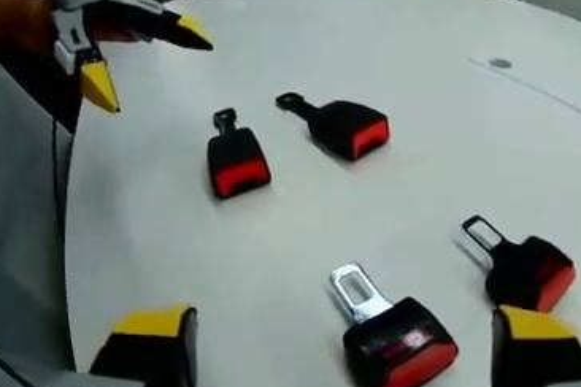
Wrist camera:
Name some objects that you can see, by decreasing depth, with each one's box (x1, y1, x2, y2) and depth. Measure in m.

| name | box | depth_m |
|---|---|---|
| black seat belt buckle | [276, 92, 391, 162] | 0.280 |
| black seat belt buckle | [208, 108, 271, 200] | 0.260 |
| black seat belt buckle | [462, 216, 576, 312] | 0.160 |

